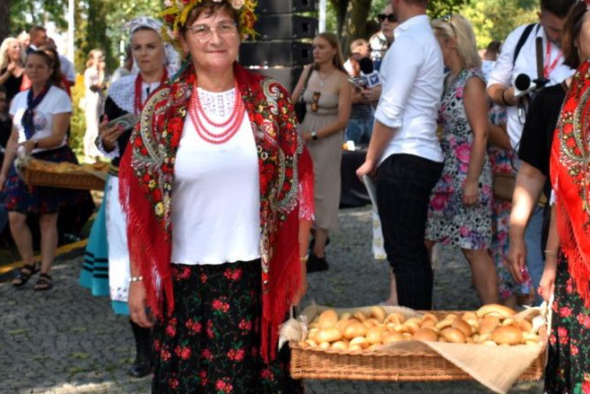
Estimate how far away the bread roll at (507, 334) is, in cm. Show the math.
Edge pixels: (490, 335), (523, 335)
True size ≈ 12.4 cm
Size in the image = 523 − 490 = 33 px
Focal length ≈ 1000 px
Distance from the camera = focal length × true size ÷ size in the image = 1000 × 12.4 ÷ 33 = 375.8 cm
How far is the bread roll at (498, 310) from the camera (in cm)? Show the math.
Edge pixels: (478, 309), (515, 312)
True size ≈ 15.9 cm
Size in the image = √((515 − 478)² + (312 − 309)²) = 37 px
Distance from the camera = focal length × true size ÷ size in the image = 1000 × 15.9 ÷ 37 = 429.7 cm
